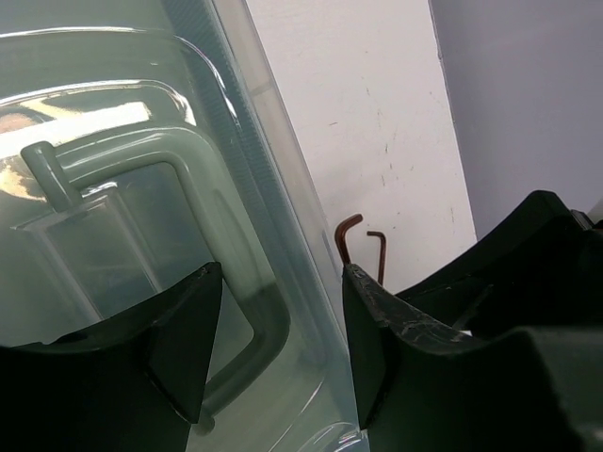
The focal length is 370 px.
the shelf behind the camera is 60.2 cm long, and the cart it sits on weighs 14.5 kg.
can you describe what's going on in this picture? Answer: two black gripper fingers reach in from the bottom, close to the edge of a clear, greenish plastic container with a rounded tube shape in it. beside it is a white surface with a couple of thin, bent brown pieces, and there's a plain grey area at the top right.
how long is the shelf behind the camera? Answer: the shelf is 60.2 cm long.
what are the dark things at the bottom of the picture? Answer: black gripper fingers
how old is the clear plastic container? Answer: there's no way to tell its age from the photo.
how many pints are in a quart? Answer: two pints
Can you tell me whether point [436, 375] or the point @ [122, 157] is closer to the camera? Answer: point [436, 375]
